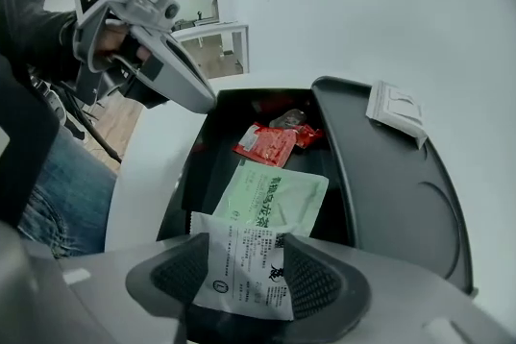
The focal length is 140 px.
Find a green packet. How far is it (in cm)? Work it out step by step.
Pixel: (274, 197)
Edges: (226, 187), (320, 207)
Apparent size = √((320 - 226)² + (207 - 187)²) = 96 px
Real size ≈ 9.6 cm
Distance from the camera = focal length × real size / apparent size = 140 × 9.6 / 96 = 14.0 cm
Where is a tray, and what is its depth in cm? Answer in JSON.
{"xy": [337, 173], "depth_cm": 9.5}
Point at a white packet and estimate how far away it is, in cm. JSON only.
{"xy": [246, 262], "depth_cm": 9.7}
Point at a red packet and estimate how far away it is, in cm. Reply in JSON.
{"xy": [268, 144], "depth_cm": 18.0}
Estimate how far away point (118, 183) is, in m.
0.18
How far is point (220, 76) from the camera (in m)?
2.08
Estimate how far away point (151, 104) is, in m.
0.15
